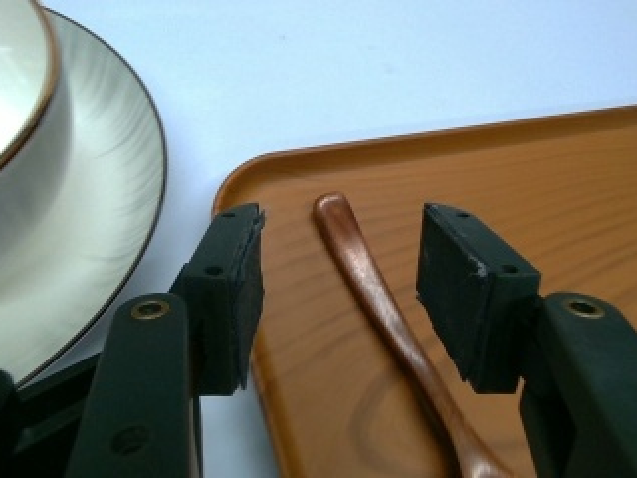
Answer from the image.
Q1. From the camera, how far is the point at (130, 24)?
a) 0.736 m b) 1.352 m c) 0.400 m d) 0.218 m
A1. d

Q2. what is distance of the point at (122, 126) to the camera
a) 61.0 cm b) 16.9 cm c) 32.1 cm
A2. b

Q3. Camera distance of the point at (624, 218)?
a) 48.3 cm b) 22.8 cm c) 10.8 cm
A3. b

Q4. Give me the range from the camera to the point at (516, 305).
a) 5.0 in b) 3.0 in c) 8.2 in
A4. b

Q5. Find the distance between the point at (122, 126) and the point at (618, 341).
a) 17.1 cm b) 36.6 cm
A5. a

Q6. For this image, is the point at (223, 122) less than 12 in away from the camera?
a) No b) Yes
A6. b

